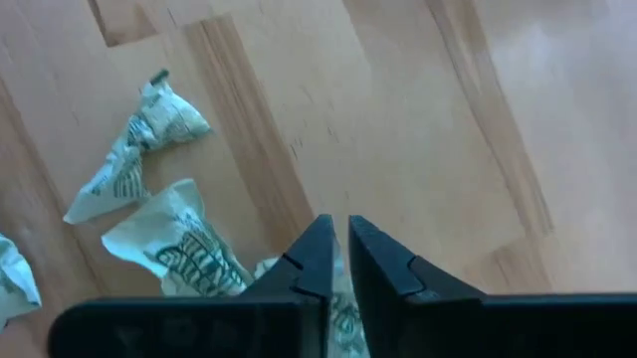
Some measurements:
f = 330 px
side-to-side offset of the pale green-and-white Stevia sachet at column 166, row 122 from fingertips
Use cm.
Just about 5.7 cm left.
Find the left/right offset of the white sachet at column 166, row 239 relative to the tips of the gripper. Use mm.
Around 58 mm left.
